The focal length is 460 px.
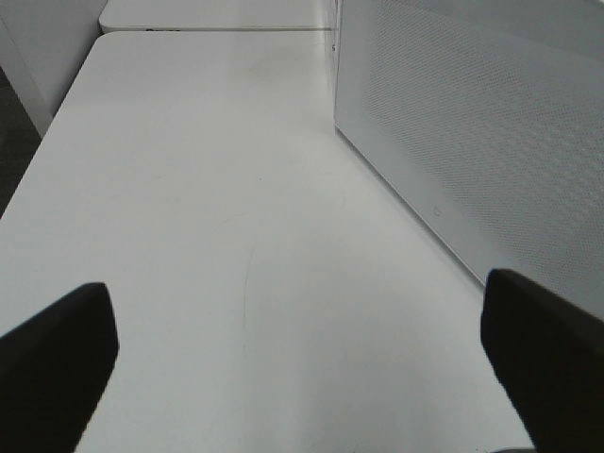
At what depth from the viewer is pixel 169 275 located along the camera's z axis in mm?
412

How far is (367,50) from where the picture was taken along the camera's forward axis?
1.377 ft

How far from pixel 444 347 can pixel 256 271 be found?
16.7 centimetres

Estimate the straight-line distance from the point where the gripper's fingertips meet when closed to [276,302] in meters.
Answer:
0.276

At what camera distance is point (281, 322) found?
38.0cm

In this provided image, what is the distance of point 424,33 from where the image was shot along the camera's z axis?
1.136 feet

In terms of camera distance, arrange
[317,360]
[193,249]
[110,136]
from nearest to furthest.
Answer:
[317,360] < [193,249] < [110,136]

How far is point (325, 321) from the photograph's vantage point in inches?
14.95

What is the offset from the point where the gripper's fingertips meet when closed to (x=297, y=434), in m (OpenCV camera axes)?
(-0.002, 0.126, 0.203)

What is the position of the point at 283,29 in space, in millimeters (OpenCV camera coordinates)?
(-25, -259, 688)

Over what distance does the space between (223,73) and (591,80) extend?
1.527 feet

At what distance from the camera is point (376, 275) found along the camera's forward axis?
1.338 ft

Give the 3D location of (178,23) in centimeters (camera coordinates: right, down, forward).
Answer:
(-18.3, -27.5, 70.5)

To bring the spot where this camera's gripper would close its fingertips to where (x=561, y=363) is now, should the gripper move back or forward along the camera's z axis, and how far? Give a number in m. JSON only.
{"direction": "back", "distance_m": 0.030}

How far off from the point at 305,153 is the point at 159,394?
0.924ft

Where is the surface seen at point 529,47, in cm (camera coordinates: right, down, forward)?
(13.2, -9.1, 27.1)

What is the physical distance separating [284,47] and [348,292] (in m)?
0.399

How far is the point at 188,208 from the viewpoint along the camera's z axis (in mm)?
464

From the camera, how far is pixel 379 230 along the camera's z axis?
1.443ft

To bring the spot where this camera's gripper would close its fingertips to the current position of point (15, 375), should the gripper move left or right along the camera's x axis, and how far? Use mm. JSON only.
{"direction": "left", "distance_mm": 49}

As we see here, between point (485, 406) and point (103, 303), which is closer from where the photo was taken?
point (103, 303)

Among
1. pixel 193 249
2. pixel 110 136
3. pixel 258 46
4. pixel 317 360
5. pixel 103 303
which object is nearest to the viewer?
pixel 103 303

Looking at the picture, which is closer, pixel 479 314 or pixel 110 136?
pixel 479 314

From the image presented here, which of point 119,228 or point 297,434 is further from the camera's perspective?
point 119,228

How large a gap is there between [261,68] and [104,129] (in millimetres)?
216

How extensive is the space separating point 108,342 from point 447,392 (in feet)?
0.953

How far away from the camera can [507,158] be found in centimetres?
31.8
